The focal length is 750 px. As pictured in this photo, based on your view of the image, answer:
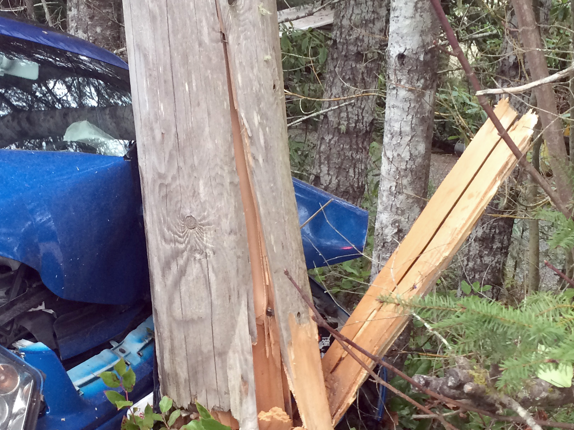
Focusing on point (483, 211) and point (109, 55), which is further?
point (109, 55)

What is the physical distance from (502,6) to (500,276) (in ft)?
5.27

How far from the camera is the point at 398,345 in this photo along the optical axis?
3.30 m

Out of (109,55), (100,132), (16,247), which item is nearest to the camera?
(16,247)

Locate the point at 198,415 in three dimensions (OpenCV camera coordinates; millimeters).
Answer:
(-289, 657, 2393)

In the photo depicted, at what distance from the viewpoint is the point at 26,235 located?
7.72ft

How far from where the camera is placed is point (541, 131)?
236 cm

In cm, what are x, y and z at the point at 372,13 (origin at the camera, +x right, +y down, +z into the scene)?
(57, -140, 557)

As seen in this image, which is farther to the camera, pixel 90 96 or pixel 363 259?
pixel 363 259

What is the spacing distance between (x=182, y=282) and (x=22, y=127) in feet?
3.87

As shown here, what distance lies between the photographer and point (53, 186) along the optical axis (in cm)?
256

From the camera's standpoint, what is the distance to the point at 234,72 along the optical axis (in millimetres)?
2376

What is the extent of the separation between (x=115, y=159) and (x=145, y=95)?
1.32 feet

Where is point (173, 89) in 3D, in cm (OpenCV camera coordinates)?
(-36, -40, 242)

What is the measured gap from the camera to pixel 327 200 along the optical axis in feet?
11.2

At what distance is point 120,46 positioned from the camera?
665 centimetres

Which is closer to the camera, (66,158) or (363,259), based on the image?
(66,158)

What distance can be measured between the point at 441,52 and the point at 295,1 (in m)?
5.10

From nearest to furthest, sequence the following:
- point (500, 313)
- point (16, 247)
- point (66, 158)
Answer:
point (500, 313)
point (16, 247)
point (66, 158)

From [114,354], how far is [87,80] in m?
1.54

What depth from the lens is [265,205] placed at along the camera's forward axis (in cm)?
243

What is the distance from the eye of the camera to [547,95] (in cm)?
203

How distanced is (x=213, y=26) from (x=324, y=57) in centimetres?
732
